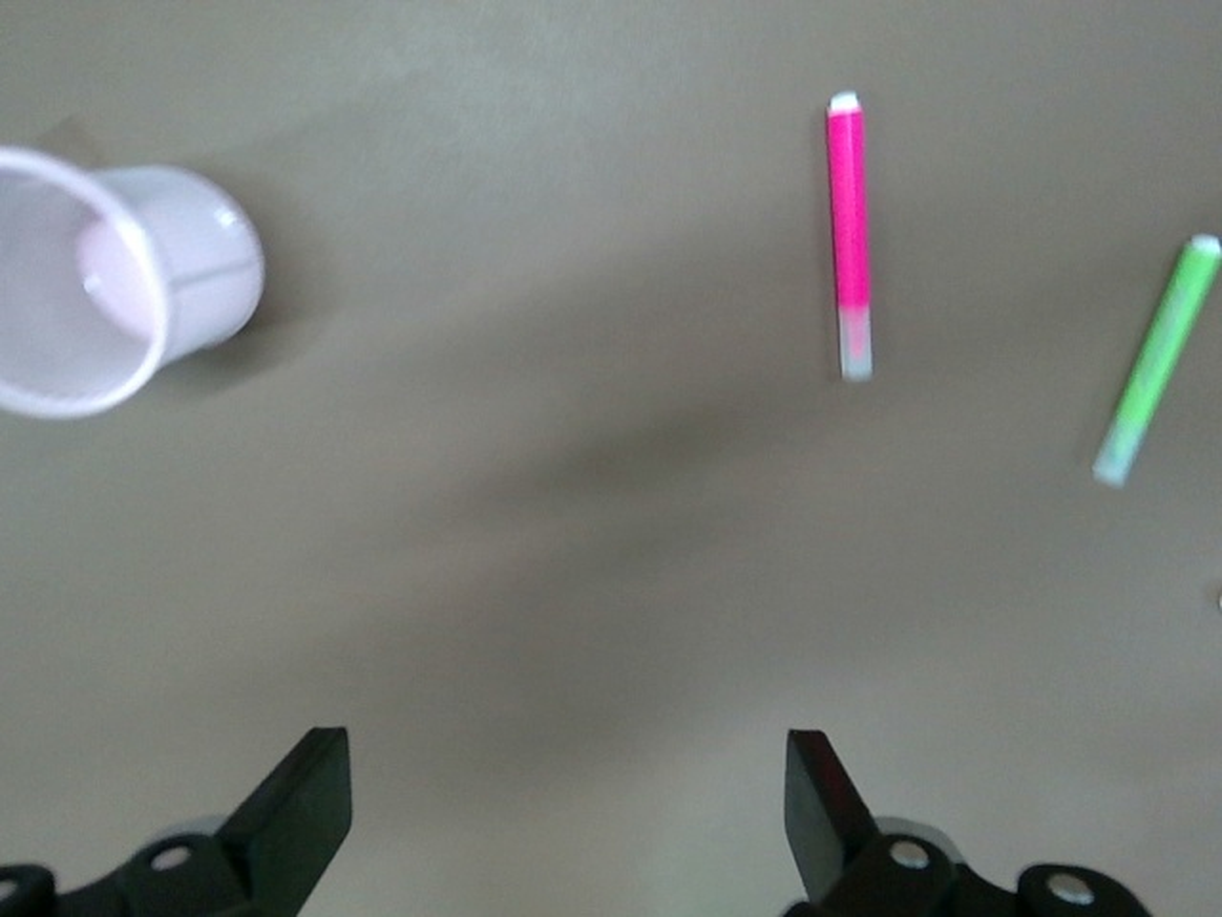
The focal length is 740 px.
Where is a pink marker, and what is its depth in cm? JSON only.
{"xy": [846, 123], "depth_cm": 32.6}
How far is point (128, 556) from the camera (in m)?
0.388
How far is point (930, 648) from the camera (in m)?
0.453
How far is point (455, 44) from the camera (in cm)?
31.0
